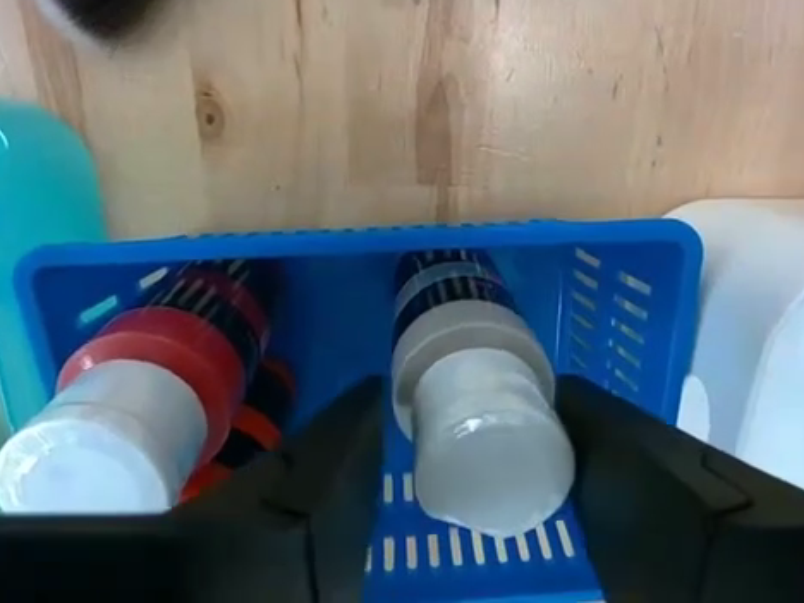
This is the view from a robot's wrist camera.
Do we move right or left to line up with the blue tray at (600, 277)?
Right, judging by the image.
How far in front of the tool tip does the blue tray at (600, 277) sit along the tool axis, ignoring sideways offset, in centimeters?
About 5.9 cm along the axis.
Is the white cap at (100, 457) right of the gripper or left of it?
left
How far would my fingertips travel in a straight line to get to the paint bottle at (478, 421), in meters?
0.022 m.
